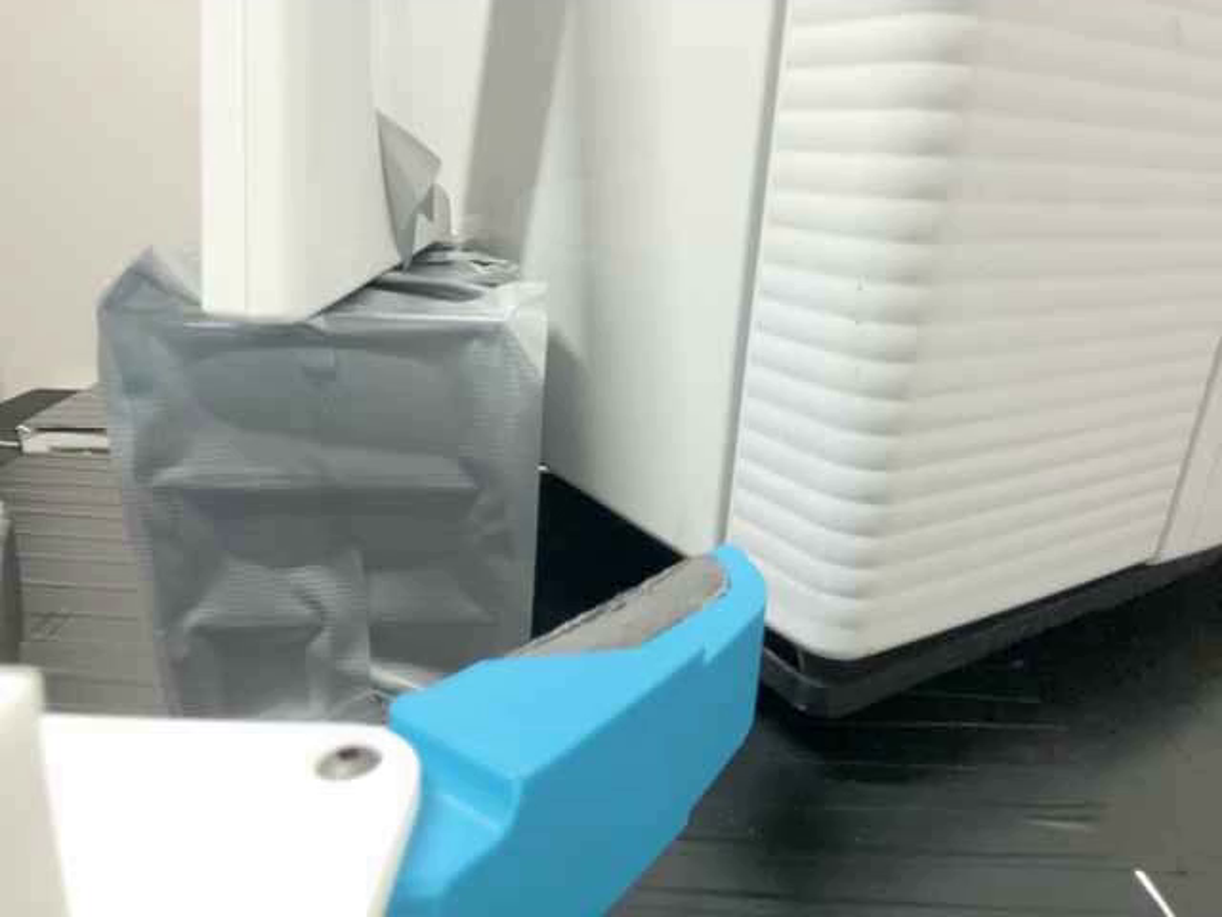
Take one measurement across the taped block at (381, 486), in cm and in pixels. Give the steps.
Real size ≈ 9.1 cm
Edge pixels: (122, 490), (535, 485)
Size in pixels = √((535 − 122)² + (490 − 485)²) = 413 px
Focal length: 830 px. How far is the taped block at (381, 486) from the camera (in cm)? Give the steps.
Depth = focal length × real size ÷ size in pixels = 830 × 9.1 ÷ 413 = 18.3 cm
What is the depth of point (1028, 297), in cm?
17.2
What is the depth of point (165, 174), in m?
0.69
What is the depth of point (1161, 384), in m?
0.21
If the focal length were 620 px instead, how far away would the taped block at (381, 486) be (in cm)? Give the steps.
Depth = focal length × real size ÷ size in pixels = 620 × 9.1 ÷ 413 = 13.7 cm
